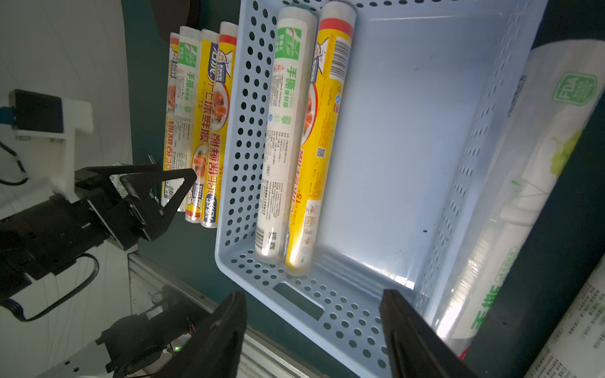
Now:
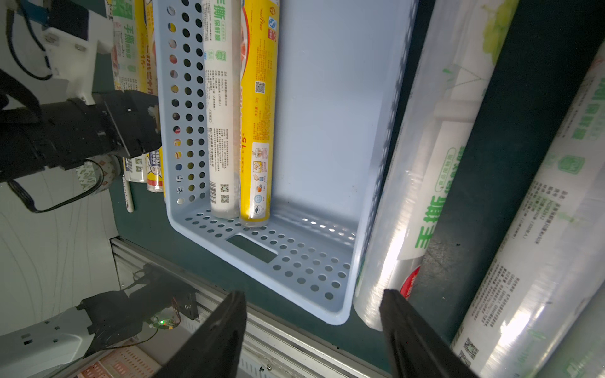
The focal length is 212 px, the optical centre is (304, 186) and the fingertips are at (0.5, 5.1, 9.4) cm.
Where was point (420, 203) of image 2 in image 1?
[479, 290]
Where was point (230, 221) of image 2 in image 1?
[273, 266]
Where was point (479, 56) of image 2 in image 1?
[546, 175]
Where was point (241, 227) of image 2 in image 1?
[284, 274]
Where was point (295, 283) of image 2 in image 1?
[348, 346]
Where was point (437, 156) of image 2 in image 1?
[499, 252]
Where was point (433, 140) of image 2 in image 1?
[496, 237]
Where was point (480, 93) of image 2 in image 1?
[542, 203]
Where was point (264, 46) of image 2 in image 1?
[329, 118]
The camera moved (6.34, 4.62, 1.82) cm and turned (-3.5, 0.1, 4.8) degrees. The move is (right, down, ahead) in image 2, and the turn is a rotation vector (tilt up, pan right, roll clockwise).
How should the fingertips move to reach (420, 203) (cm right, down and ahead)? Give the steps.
Same point in image 1: (479, 290)
Lens distortion: small
Corrected for the turn = (479, 290) rotated by (3.5, -0.1, -4.8) degrees = (481, 260)
Shift in x = 481 − 420 = 61 px
Pixels from centre = 481 − 304 = 177 px
Depth = (focal length × move right − pixels from centre × move ahead) / shift = (212 × 6.34 − 177 × 1.82) / 61 = (1344.08 − 322.14) / 61 = 1021.94 / 61 = 16.8 cm
Right of the camera = (x − centre x) × depth / focal length = (420 − 304) × 16.8 / 212 = 9.2 cm
Down from the camera = (y − centre y) × depth / focal length = (203 − 186) × 16.8 / 212 = 1.3 cm
Offset = (right, down, depth) − fingertips = (9.2, 1.3, 16.8) − (0.5, 5.1, 9.4) = (8.7, -3.8, 7.4) cm
If I closed now, would that point be between the fingertips? no
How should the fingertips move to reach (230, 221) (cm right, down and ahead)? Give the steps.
Same point in image 1: (273, 266)
Lens distortion: small
Corrected for the turn = (273, 266) rotated by (3.5, -0.1, -4.8) degrees = (279, 254)
Shift in x = 279 − 230 = 49 px
Pixels from centre = 279 − 304 = -25 px
Depth = (focal length × move right − pixels from centre × move ahead) / shift = (212 × 6.34 − (-25) × 1.82) / 49 = (1344.08 − (-45.5)) / 49 = 1389.58 / 49 = 28.4 cm
Right of the camera ≈ -9.8 cm
Down from the camera ≈ 4.4 cm
Offset = (right, down, depth) − fingertips = (-9.8, 4.4, 28.4) − (0.5, 5.1, 9.4) = (-10.3, -0.7, 19.0) cm
If I closed now, would that point be between the fingertips? no
